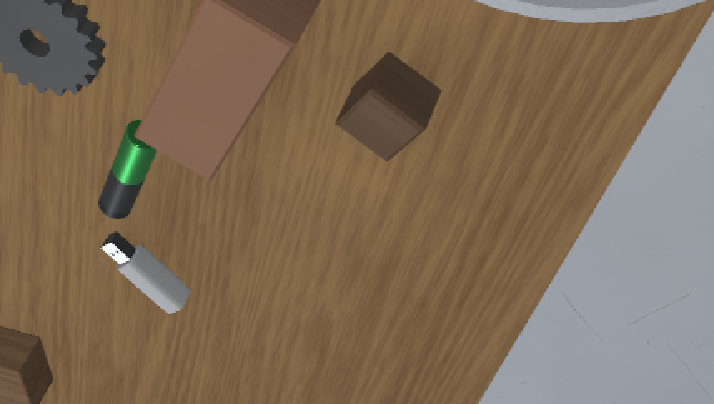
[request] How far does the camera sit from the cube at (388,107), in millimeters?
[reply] roughly 385 mm
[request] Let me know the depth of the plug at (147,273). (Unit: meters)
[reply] roughly 0.512 m
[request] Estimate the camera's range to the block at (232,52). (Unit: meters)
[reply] roughly 0.367 m
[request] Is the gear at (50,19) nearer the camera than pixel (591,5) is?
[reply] no
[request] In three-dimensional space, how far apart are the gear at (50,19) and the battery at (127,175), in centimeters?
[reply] roughly 7.1 cm
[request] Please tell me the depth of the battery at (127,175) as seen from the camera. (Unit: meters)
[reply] roughly 0.463 m
